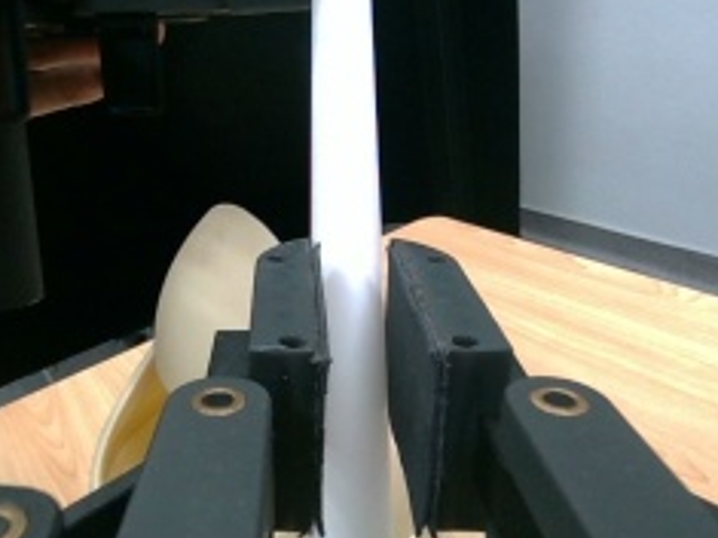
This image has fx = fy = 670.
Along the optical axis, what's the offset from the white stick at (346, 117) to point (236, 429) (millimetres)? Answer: About -35 mm
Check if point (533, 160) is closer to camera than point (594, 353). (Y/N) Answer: N
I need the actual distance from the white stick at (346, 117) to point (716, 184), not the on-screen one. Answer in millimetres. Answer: About 1722 mm
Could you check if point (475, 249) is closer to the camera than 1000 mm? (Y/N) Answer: Y
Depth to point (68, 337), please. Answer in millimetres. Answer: About 1423 mm
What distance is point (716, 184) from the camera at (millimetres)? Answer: About 1605 mm
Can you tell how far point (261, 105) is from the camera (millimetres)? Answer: About 1513 mm
